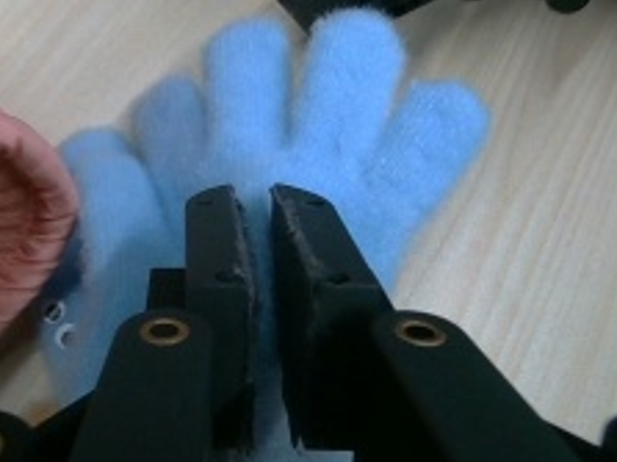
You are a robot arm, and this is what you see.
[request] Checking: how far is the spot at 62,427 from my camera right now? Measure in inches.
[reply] About 2.4 inches.
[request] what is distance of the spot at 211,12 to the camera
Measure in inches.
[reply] Estimated at 6.9 inches.
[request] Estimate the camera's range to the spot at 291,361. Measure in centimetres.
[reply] Looks like 8.8 centimetres.
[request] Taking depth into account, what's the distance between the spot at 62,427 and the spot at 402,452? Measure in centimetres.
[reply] Approximately 3.6 centimetres.
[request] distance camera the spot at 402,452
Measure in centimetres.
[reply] It's about 6.7 centimetres away.
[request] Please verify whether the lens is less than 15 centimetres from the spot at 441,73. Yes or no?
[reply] no
